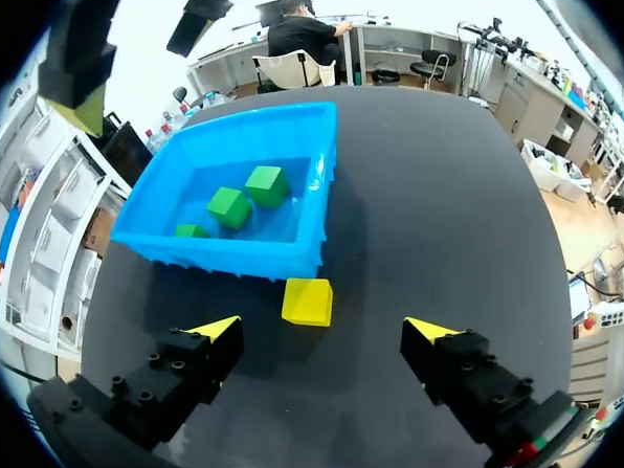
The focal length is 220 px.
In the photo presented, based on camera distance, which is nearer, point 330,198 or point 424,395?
point 424,395

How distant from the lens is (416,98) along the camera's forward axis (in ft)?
1.04

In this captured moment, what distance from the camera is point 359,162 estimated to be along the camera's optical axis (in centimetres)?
24.6

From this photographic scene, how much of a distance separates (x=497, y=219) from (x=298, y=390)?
25.7 cm

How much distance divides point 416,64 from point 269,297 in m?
2.06

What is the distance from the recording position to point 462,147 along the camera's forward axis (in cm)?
23.9

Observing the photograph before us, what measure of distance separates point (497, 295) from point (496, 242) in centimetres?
5.7

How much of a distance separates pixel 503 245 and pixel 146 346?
1.319 ft

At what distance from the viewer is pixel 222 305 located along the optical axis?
7.33 inches

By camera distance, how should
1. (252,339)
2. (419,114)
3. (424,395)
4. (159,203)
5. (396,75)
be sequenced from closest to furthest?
1. (424,395)
2. (252,339)
3. (159,203)
4. (419,114)
5. (396,75)

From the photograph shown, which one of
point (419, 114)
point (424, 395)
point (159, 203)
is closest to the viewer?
point (424, 395)

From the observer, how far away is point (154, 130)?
1409 mm

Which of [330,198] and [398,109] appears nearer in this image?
[330,198]

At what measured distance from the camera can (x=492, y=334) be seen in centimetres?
12.5

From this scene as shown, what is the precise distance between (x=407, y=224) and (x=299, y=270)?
114 millimetres

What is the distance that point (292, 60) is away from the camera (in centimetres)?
111.2

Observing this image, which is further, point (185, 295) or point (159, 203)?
point (159, 203)

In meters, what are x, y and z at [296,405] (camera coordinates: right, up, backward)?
(-0.013, -0.132, -0.132)

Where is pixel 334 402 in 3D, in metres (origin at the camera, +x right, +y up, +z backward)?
(0.015, -0.126, -0.129)

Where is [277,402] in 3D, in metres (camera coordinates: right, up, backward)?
(-0.029, -0.132, -0.135)

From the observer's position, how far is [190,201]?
25.9 cm

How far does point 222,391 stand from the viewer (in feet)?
0.47

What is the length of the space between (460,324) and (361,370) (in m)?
0.09
